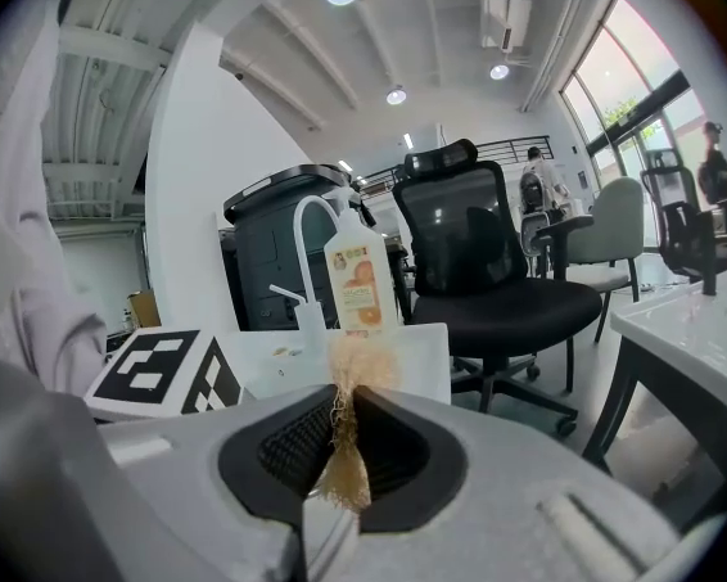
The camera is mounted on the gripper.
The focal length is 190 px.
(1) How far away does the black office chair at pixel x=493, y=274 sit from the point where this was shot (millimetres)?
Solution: 720
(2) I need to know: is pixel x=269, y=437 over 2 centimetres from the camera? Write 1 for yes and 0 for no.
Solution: 1
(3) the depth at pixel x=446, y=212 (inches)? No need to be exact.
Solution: 32
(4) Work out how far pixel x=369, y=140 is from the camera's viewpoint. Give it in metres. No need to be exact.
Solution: 4.95
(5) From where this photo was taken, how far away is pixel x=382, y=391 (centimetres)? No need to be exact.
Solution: 10
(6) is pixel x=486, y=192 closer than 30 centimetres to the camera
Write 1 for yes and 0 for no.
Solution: 0
